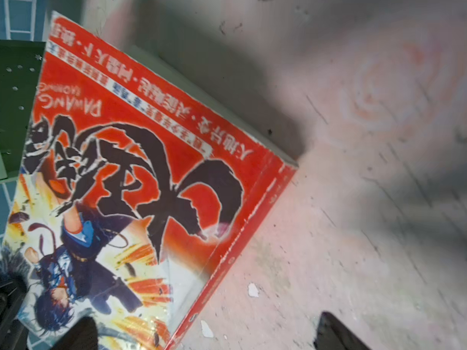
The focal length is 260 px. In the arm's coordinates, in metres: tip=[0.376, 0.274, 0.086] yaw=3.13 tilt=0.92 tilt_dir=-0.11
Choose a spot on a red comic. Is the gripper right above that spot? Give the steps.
Red comic: pixel (149, 188)
Where the gripper would land: (313, 246)
Offset right in the picture ≈ -0.060 m
Offset up in the picture ≈ 0.027 m
Picture right, in the arm's axes = (cos(yaw), sin(yaw)) = (cos(3.13), sin(3.13)) = (-1.000, 0.012)
Picture up, in the arm's axes = (-sin(yaw), cos(yaw)) = (-0.012, -1.000)
Move = offset right × picture right + offset up × picture up = -0.060 × (-1.000, 0.012) + 0.027 × (-0.012, -1.000) = (0.060, -0.028) m
Target = tip + move = (0.376, 0.274) + (0.060, -0.028) = (0.436, 0.246) m
Length of the move = √(0.060² + (-0.028)²) = 0.066 m
Lined up (within 0.02 m)? 0.066 ≥ 0.02, so no
